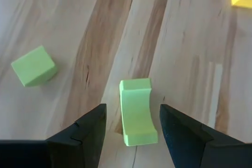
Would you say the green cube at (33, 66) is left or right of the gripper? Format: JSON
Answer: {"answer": "left"}
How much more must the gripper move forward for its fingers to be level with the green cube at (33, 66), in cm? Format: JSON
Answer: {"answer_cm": 5.3}
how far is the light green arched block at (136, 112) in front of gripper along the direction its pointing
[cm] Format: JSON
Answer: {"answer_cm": 3.1}
